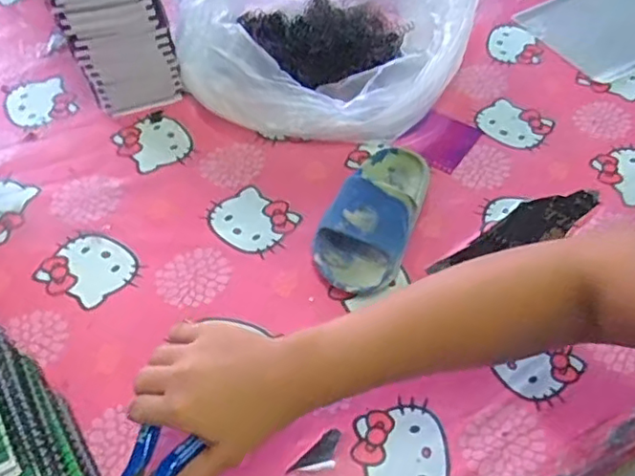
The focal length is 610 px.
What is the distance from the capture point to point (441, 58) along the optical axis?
66.9 cm

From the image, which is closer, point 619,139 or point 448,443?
point 448,443

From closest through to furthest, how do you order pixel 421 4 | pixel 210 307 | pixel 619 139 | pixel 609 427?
pixel 609 427, pixel 210 307, pixel 619 139, pixel 421 4

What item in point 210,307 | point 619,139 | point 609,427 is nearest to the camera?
point 609,427

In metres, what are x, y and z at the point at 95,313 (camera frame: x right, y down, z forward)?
(-0.196, 0.066, 0.565)

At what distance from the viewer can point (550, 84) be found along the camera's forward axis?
28.59 inches

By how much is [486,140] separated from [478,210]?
10.3cm

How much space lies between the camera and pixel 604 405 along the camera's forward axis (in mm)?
489

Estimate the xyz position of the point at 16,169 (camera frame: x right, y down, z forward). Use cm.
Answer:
(-31.4, -7.3, 67.3)

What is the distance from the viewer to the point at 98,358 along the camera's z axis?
53.5cm

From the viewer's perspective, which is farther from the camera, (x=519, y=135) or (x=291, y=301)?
(x=519, y=135)

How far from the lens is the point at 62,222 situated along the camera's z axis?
62.7cm

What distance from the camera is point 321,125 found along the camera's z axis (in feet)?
2.13

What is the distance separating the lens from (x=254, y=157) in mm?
673

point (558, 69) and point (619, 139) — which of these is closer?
point (619, 139)

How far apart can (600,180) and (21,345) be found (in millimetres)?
581

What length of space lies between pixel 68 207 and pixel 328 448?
0.36 meters

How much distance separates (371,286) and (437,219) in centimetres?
11.9

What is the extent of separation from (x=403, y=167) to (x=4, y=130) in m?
0.45

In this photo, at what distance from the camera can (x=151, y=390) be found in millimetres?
421

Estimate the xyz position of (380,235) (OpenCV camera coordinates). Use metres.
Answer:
(0.057, -0.002, 0.546)

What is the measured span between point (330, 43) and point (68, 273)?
384mm

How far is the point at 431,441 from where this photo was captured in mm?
479
